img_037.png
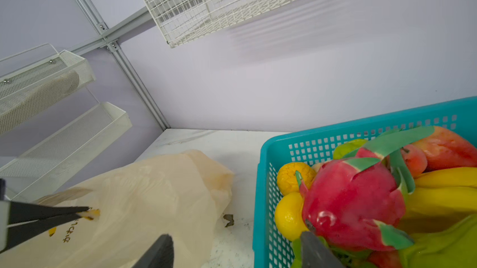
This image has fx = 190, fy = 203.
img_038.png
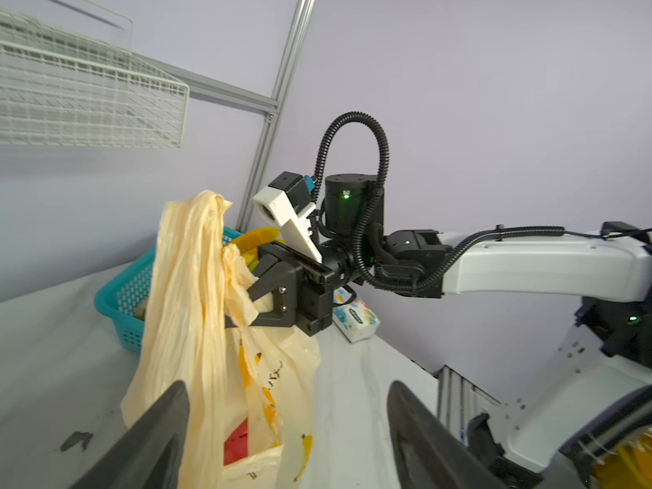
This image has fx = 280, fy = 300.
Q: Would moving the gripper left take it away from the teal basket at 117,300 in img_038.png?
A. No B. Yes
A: A
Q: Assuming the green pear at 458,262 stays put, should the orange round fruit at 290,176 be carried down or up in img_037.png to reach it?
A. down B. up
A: A
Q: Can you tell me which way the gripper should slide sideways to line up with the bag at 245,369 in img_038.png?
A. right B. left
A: B
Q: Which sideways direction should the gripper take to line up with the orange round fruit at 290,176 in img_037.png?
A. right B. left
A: A
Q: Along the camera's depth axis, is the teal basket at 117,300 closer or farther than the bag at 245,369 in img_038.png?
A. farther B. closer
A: A
